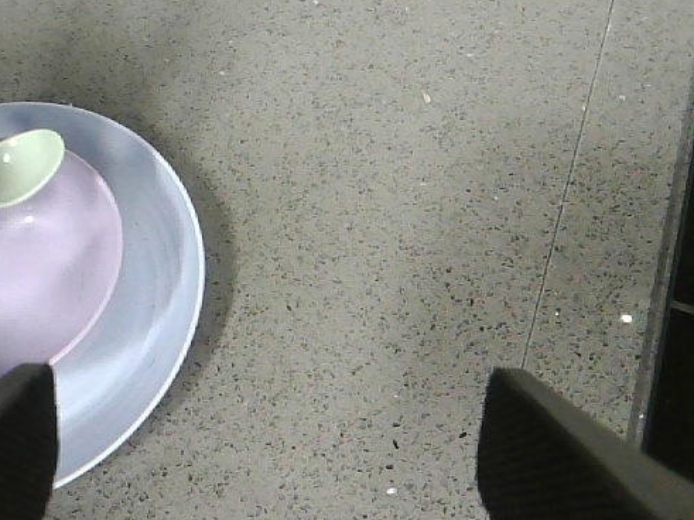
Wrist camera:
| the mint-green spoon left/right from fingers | 126 mm left |
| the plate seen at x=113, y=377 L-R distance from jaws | 83 mm left |
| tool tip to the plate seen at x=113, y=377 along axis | 216 mm |
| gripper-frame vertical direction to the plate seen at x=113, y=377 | down |
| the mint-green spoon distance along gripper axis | 232 mm |
